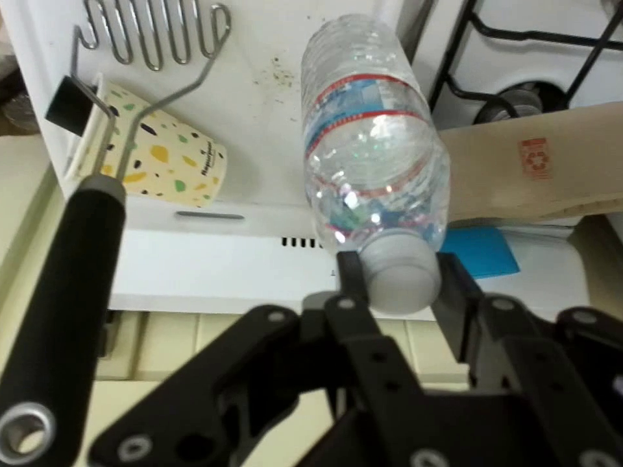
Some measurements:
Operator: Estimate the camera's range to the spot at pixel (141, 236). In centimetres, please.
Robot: Close to 53.7 centimetres.
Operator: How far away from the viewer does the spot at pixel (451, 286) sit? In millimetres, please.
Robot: I'd say 147 millimetres.
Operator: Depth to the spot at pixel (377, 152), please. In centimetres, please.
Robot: 19.0 centimetres or so.
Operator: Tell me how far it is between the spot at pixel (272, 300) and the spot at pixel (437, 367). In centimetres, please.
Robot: Around 20.4 centimetres.
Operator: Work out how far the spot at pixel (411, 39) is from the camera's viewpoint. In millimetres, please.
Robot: Depth: 415 millimetres.
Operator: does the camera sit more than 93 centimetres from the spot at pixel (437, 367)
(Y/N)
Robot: N
